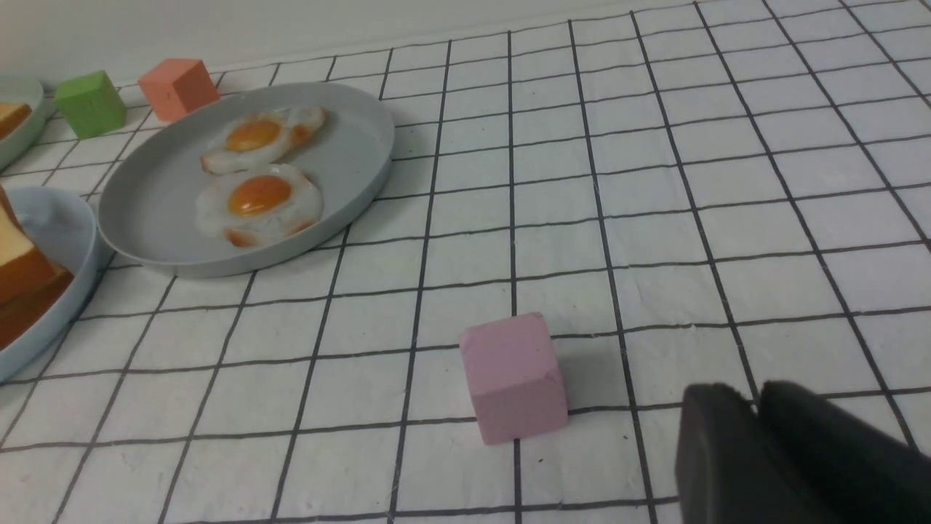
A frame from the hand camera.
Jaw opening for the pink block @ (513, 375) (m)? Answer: 0.034 m
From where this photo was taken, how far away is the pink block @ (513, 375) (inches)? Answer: 9.6 in
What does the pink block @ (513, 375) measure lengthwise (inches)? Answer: 1.9 in
